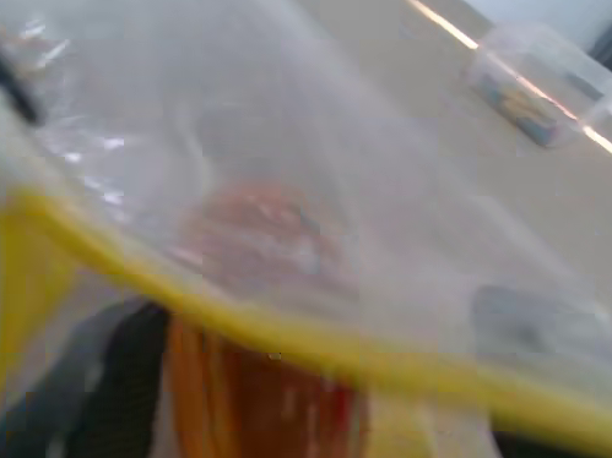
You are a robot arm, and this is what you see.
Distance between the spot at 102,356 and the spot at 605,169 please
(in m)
about 0.454 meters
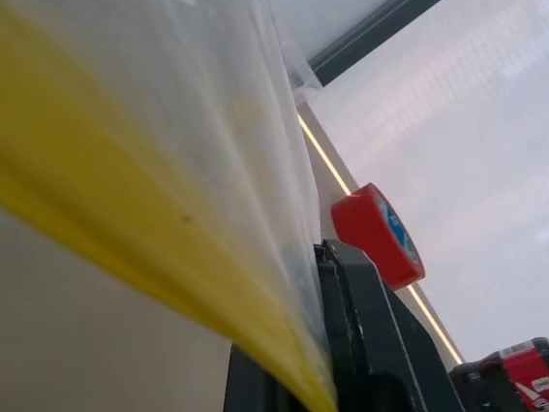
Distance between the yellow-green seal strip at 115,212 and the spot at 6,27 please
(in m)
about 0.070 meters
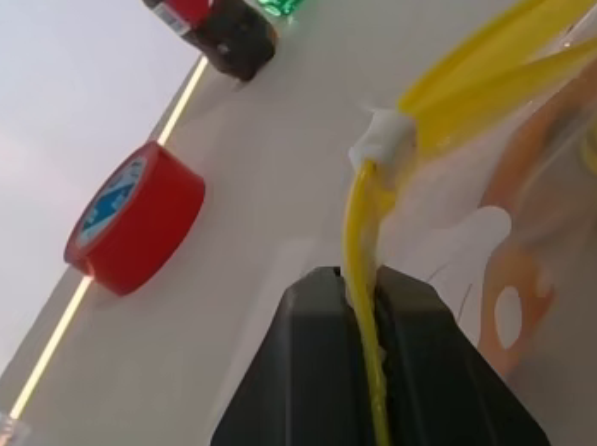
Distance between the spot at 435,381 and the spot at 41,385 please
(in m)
about 0.529 meters
